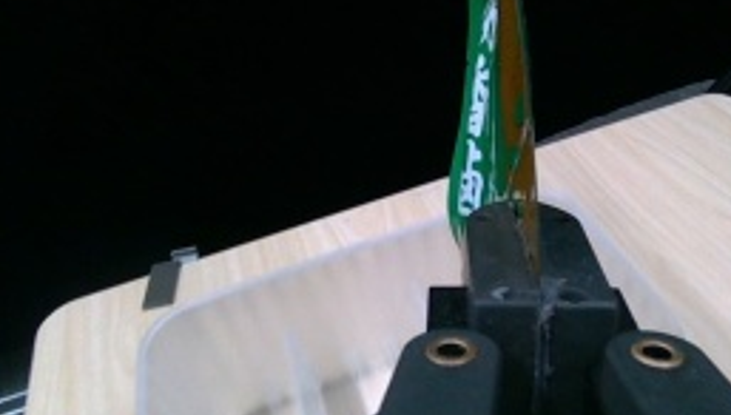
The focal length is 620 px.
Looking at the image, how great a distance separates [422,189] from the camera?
51.5 cm

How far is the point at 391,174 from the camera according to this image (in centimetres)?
113.4

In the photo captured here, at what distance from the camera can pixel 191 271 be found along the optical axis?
49.4 centimetres

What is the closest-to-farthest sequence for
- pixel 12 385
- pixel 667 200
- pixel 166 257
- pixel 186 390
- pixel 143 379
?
1. pixel 143 379
2. pixel 186 390
3. pixel 667 200
4. pixel 166 257
5. pixel 12 385

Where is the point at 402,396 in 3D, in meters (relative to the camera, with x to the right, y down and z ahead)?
(0.004, 0.019, 0.063)

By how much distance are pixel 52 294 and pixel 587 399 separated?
114.3 centimetres

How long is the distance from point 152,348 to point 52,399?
149mm

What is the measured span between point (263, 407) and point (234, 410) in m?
0.016

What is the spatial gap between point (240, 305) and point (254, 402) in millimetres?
75

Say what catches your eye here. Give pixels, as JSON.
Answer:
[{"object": "packet", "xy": [493, 63]}]

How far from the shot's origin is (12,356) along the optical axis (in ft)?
3.743

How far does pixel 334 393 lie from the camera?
1.250 feet

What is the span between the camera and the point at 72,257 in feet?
3.442

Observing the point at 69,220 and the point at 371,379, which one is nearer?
the point at 371,379

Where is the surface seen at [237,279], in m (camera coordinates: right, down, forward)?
(-0.092, 0.053, 0.475)

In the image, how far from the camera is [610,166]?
0.491m

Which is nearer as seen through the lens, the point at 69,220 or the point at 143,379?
the point at 143,379

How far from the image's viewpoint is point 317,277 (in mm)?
344
